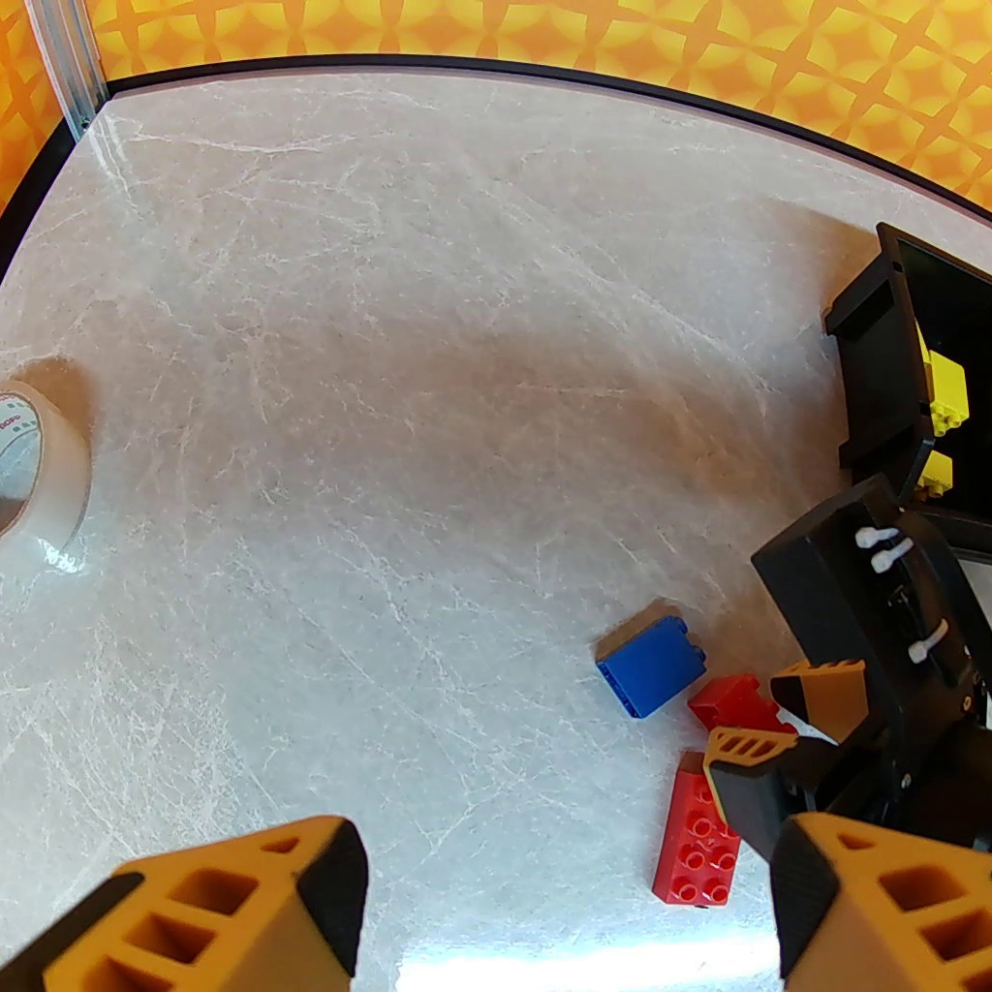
Input: If you packed items into a bag while scanning the picture left to right, would the white tape roll at (12,465) go in after the oblong red brick at (698,837)?
Output: No
Input: If the photo is cropped starting at the lower edge, would the oblong red brick at (698,837) be removed before the white tape roll at (12,465)?
Output: Yes
